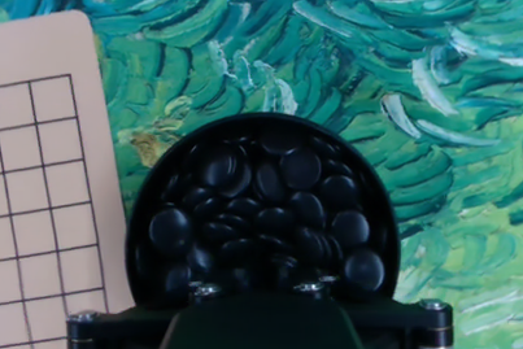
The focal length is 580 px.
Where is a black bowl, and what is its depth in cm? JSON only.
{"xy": [262, 205], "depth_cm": 28.8}
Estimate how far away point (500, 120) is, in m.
0.316
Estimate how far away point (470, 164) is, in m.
0.317
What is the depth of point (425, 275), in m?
0.318
